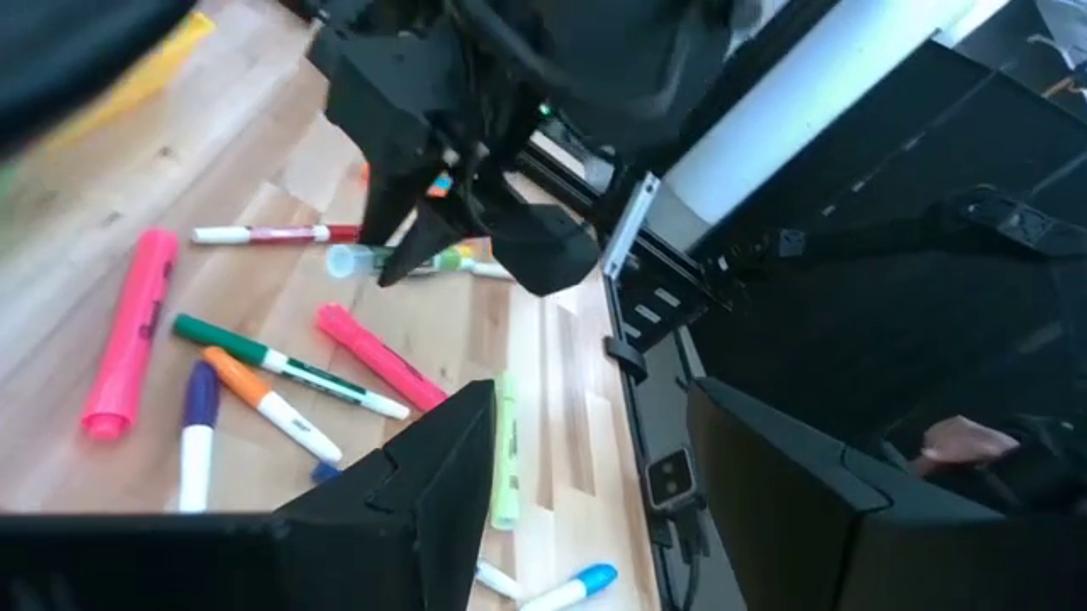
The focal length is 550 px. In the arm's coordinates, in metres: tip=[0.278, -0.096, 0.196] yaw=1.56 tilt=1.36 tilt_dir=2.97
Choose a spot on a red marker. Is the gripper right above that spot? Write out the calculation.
Red marker: at (111, 408)
Going straight down, the gripper lands: below the picture
Error right in the picture ≈ -0.104 m
Error up in the picture ≈ 0.085 m
Picture right, in the arm's axes = (cos(yaw), sin(yaw)) = (cos(1.56), sin(1.56)) = (0.011, 1.000)
Picture up, in the arm's axes = (-sin(yaw), cos(yaw)) = (-1.000, 0.011)
Move = error right × picture right + error up × picture up = -0.104 × (0.011, 1.000) + 0.085 × (-1.000, 0.011) = (-0.086, -0.103) m
Target = tip + move = (0.278, -0.096) + (-0.086, -0.103) = (0.192, -0.199) m
Length of the move = √((-0.086)² + (-0.103)²) = 0.134 m
Lined up (within 0.02 m)? 0.134 ≥ 0.02, so no
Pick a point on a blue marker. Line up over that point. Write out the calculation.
Blue marker: at (598, 576)
Going straight down, the gripper lands: below the picture
Error right in the picture ≈ 0.180 m
Error up in the picture ≈ 0.114 m
Picture right, in the arm's axes = (cos(yaw), sin(yaw)) = (cos(1.56), sin(1.56)) = (0.011, 1.000)
Picture up, in the arm's axes = (-sin(yaw), cos(yaw)) = (-1.000, 0.011)
Move = error right × picture right + error up × picture up = 0.180 × (0.011, 1.000) + 0.114 × (-1.000, 0.011) = (-0.112, 0.181) m
Target = tip + move = (0.278, -0.096) + (-0.112, 0.181) = (0.166, 0.085) m
Length of the move = √((-0.112)² + 0.181²) = 0.213 m
Lined up already (within 0.02 m)? 0.213 ≥ 0.02, so no
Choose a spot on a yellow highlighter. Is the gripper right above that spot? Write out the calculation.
Yellow highlighter: at (506, 506)
Going straight down, the gripper lands: below the picture
Error right in the picture ≈ 0.101 m
Error up in the picture ≈ 0.128 m
Picture right, in the arm's axes = (cos(yaw), sin(yaw)) = (cos(1.56), sin(1.56)) = (0.011, 1.000)
Picture up, in the arm's axes = (-sin(yaw), cos(yaw)) = (-1.000, 0.011)
Move = error right × picture right + error up × picture up = 0.101 × (0.011, 1.000) + 0.128 × (-1.000, 0.011) = (-0.127, 0.102) m
Target = tip + move = (0.278, -0.096) + (-0.127, 0.102) = (0.151, 0.006) m
Length of the move = √((-0.127)² + 0.102²) = 0.163 m
Lined up (within 0.02 m)? 0.163 ≥ 0.02, so no
